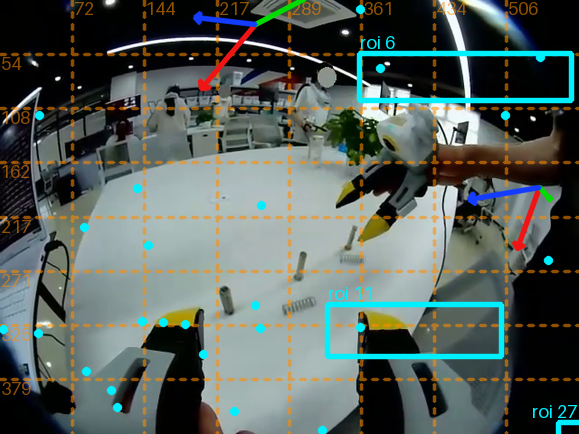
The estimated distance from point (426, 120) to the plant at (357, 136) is 65.9 cm.
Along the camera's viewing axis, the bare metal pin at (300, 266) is 30.9 cm out.
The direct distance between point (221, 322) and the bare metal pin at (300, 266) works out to 15.5 cm.
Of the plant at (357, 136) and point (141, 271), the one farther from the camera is the plant at (357, 136).
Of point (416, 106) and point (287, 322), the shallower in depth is point (416, 106).
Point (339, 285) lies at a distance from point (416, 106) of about 30.8 cm.
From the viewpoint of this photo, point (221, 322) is 24.3 cm away.
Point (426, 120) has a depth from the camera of 15.2 cm.
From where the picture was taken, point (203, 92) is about 410.7 cm away.
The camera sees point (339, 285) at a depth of 32.2 cm.
